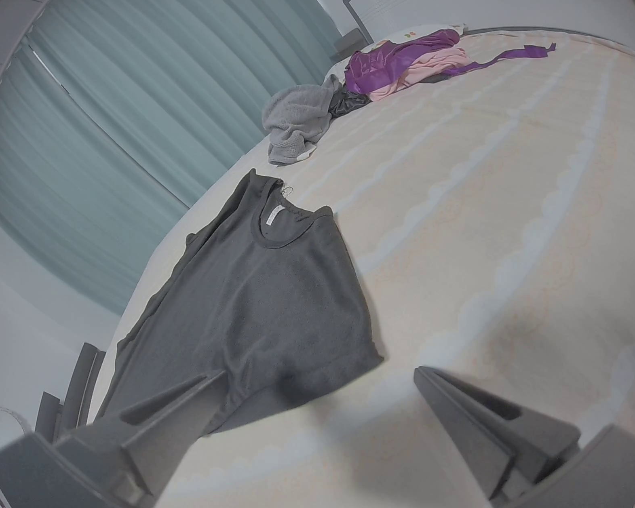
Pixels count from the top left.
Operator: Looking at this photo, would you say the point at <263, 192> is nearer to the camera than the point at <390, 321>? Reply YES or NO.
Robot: NO
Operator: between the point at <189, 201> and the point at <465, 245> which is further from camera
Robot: the point at <189, 201>
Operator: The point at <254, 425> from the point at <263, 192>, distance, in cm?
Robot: 29.4 centimetres
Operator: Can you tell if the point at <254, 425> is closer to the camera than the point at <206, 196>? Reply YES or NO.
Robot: YES
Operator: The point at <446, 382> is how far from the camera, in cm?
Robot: 6.4 centimetres
